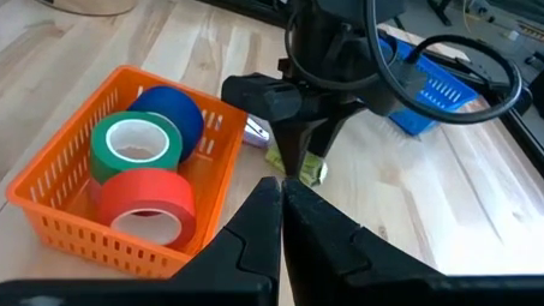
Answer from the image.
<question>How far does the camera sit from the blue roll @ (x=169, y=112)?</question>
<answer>Roughly 28.8 cm</answer>
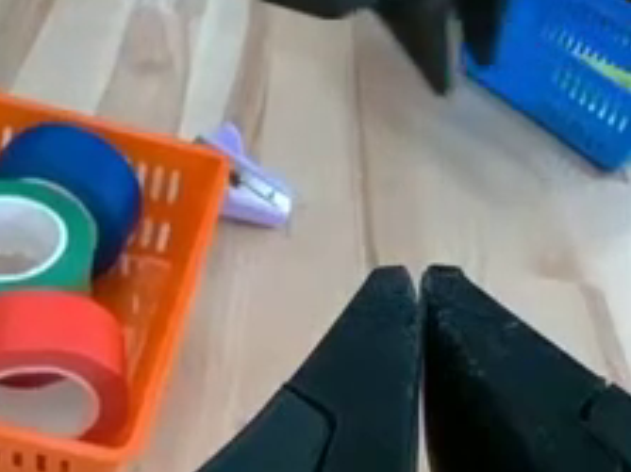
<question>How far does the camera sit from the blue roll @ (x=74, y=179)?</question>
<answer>Roughly 34.5 cm</answer>
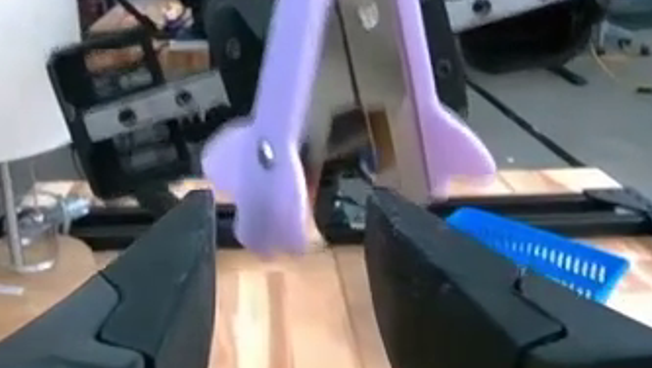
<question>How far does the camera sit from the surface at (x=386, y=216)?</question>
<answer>Roughly 10.2 cm</answer>
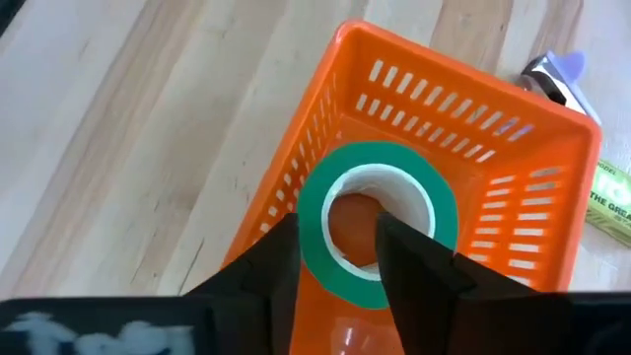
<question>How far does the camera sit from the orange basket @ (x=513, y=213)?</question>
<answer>Roughly 14.7 cm</answer>
